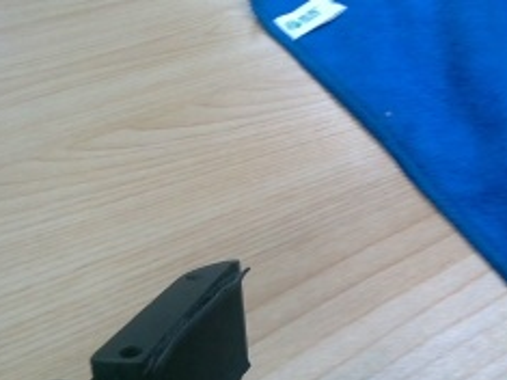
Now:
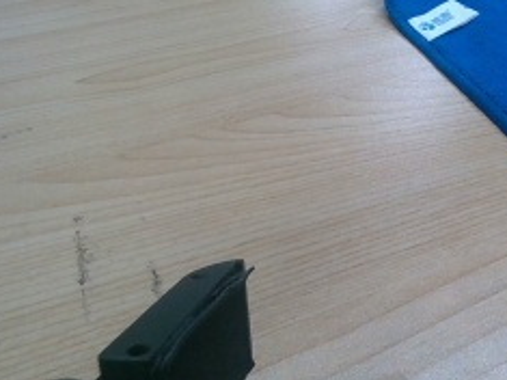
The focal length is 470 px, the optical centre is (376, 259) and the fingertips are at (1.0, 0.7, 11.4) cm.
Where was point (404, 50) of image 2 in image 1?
[269, 51]
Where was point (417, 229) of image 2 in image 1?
[287, 226]
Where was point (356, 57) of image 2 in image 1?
[218, 62]
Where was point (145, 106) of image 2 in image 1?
out of view
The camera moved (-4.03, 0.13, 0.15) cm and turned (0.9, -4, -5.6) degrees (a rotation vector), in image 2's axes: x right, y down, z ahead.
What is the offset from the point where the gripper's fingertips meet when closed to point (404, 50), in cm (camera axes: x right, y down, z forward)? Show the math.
In image 1: (269, 51)
Lens distortion: small
Without the rotation = (269, 51) rotated by (-0.9, 4, 5.6) degrees = (324, 54)
Shift in x = 324 - 404 = -80 px
Pixels from centre = 324 - 376 = -52 px
Depth = (focal length * move right - pixels from centre * move ahead) / shift = (470 * (-4.03) - (-52) * 0.15) / (-80) = (-1894.1 - (-7.8)) / (-80) = -1886.3 / (-80) = 23.6 cm
Right of the camera = (x - centre x) * depth / focal length = (404 - 376) * 23.6 / 470 = 1.4 cm
Down from the camera = (y - centre y) * depth / focal length = (50 - 259) * 23.6 / 470 = -10.5 cm
From the fingertips = (right, down, depth) - fingertips = (1.4, -10.5, 23.6) - (1.0, 0.7, 11.4) = (0.4, -11.2, 12.2) cm
Between the fingers? no
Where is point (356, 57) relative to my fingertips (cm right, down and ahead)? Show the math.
In image 1: (218, 62)
Lens distortion: small
Without the rotation = (218, 62) rotated by (-0.9, 4, 5.6) degrees = (274, 62)
Shift in x = 274 - 356 = -82 px
Pixels from centre = 274 - 376 = -102 px
Depth = (focal length * move right - pixels from centre * move ahead) / shift = (470 * (-4.03) - (-102) * 0.15) / (-82) = (-1894.1 - (-15.3)) / (-82) = -1878.8 / (-82) = 22.9 cm
Right of the camera = (x - centre x) * depth / focal length = (356 - 376) * 22.9 / 470 = -1.0 cm
Down from the camera = (y - centre y) * depth / focal length = (57 - 259) * 22.9 / 470 = -9.8 cm
From the fingertips = (right, down, depth) - fingertips = (-1.0, -9.8, 22.9) - (1.0, 0.7, 11.4) = (-2.0, -10.5, 11.5) cm
Between the fingers? no
